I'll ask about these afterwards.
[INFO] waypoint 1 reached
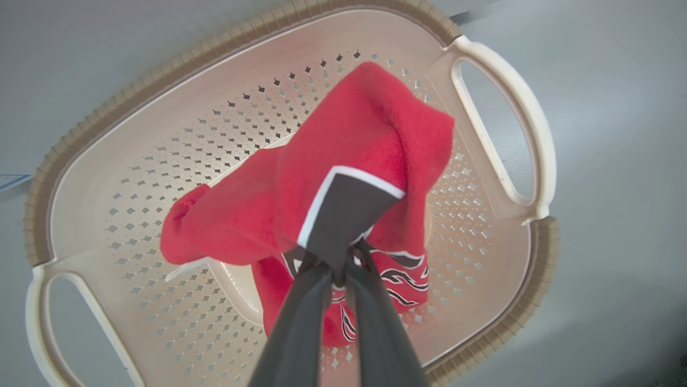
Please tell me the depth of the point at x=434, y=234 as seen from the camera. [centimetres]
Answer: Approximately 24.2 centimeters.
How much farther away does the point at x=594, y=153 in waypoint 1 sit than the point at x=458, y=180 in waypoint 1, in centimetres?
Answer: Approximately 14.0 centimeters.
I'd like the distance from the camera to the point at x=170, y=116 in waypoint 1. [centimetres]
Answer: Approximately 15.4 centimeters.
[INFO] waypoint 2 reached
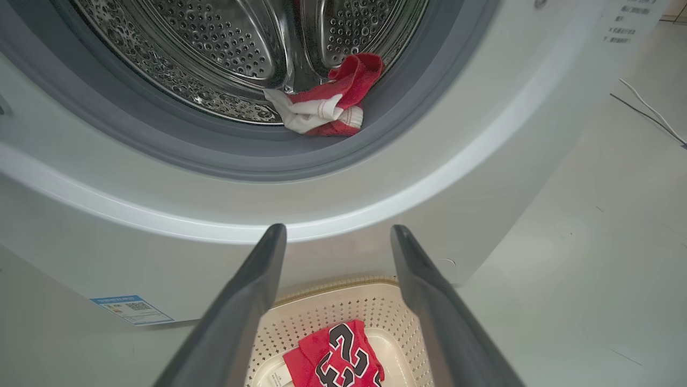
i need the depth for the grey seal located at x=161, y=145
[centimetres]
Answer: Approximately 20.4 centimeters.
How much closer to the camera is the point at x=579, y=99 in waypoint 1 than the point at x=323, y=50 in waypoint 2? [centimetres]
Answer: 14.1 centimeters.
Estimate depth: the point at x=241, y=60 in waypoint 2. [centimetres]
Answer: Approximately 46.2 centimeters.
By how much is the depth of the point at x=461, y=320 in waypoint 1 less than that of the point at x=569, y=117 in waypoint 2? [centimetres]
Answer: 4.4 centimeters.
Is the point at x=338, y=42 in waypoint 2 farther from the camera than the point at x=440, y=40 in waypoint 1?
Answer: Yes.
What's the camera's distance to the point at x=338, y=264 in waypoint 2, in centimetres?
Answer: Approximately 33.5 centimeters.
